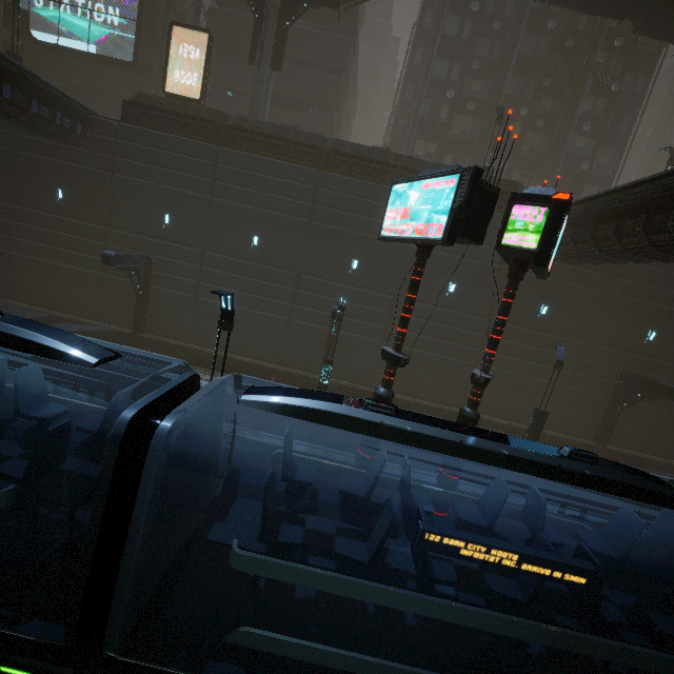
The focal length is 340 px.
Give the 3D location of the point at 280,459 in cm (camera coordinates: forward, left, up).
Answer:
(595, 99, -216)

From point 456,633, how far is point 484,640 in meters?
0.50

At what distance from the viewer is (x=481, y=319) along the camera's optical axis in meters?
20.4

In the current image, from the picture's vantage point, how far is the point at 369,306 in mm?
20688

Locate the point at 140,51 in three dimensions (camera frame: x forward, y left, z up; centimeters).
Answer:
(2819, 1643, 2392)

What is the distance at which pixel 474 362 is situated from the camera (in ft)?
69.4

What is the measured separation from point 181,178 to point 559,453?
22233mm

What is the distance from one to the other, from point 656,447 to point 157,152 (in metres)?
35.7

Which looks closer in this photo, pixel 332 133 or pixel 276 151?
pixel 276 151

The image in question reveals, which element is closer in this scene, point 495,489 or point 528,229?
point 495,489

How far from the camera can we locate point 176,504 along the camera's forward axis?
461 centimetres

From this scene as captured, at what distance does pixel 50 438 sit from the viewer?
4.09 meters

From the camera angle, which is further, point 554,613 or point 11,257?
point 11,257

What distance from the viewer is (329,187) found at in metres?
19.5

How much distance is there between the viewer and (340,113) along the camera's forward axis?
100 feet

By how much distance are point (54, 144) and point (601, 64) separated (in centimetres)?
3891

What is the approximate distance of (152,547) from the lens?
162 inches

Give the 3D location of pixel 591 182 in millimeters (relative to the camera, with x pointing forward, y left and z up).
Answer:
(29016, -21898, 13284)

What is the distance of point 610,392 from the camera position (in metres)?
20.9

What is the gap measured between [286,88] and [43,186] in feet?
64.2

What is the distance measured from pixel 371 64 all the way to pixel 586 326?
7275 centimetres

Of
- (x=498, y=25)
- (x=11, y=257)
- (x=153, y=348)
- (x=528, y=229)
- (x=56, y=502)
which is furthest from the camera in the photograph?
(x=498, y=25)

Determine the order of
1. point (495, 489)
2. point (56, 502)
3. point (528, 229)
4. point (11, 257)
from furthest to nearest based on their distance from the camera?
point (11, 257) > point (528, 229) > point (495, 489) > point (56, 502)
